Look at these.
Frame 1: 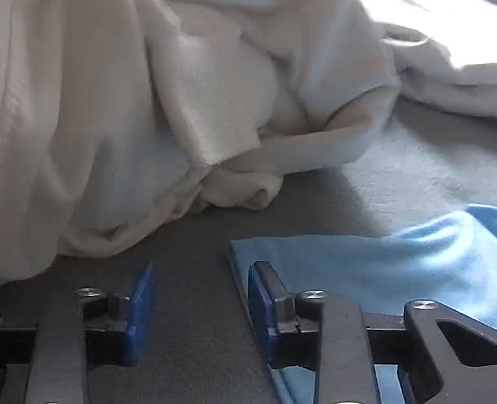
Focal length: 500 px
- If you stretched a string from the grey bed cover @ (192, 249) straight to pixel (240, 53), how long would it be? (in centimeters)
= 9.0
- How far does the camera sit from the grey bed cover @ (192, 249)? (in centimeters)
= 22.4
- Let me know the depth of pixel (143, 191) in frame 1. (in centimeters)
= 19.2
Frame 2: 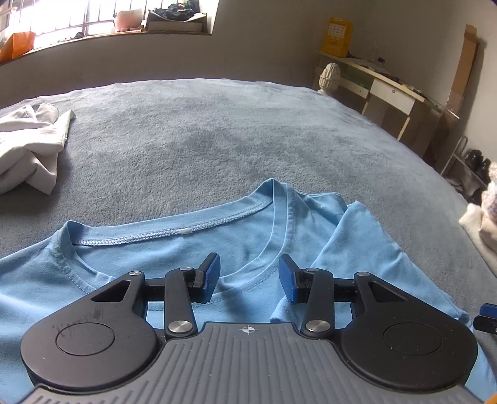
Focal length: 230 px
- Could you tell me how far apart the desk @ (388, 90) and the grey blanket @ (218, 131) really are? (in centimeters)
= 112.0
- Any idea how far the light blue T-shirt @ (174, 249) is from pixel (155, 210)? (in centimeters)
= 4.9
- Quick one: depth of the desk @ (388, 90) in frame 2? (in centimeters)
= 97.0
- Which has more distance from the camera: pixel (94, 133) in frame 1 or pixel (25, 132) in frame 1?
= pixel (94, 133) in frame 1
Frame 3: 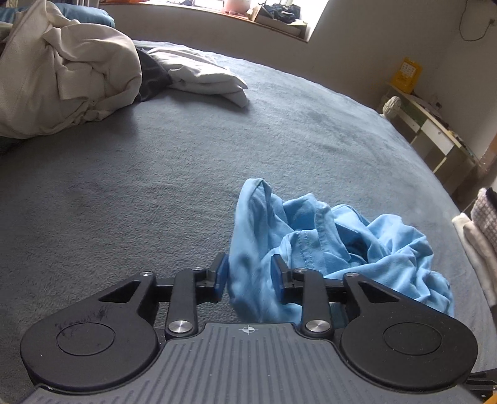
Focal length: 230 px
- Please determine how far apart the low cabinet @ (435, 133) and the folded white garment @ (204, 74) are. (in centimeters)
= 143.8
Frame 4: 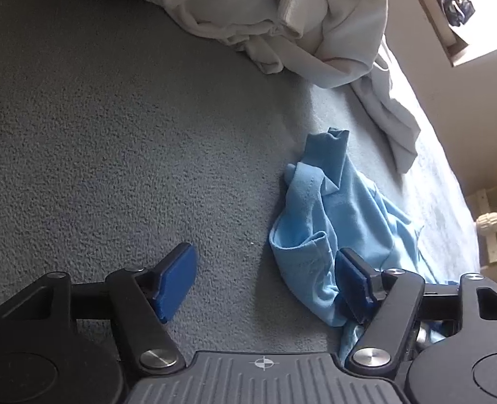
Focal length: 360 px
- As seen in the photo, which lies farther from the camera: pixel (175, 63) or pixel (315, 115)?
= pixel (315, 115)
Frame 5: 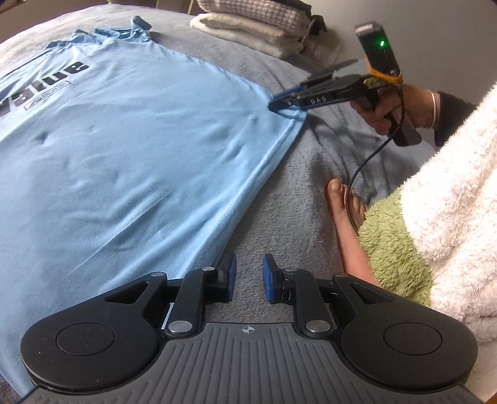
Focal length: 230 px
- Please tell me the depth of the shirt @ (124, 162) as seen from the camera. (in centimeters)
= 18.9
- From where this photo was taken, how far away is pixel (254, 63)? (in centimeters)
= 41.1
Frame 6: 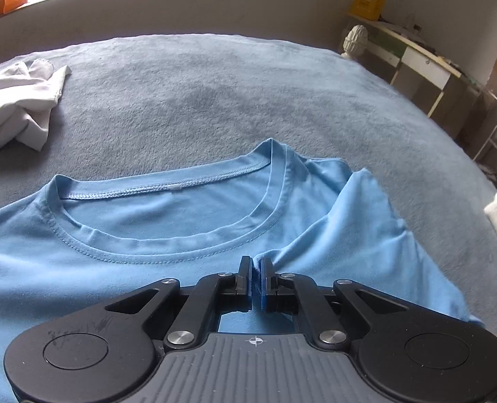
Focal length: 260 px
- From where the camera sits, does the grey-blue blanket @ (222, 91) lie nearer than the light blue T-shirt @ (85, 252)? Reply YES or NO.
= NO
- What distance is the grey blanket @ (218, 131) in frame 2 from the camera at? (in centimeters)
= 34.9
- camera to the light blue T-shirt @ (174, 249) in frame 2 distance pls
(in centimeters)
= 17.7
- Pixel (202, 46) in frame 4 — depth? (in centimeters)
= 22.6
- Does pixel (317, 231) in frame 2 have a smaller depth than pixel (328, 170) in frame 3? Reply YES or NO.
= YES
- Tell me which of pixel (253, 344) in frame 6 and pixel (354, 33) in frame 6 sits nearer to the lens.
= pixel (253, 344) in frame 6
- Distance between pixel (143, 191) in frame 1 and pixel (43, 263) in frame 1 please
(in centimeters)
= 4.8
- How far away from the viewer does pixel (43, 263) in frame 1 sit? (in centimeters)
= 16.9
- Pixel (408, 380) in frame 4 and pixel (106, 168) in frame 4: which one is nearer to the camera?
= pixel (408, 380) in frame 4
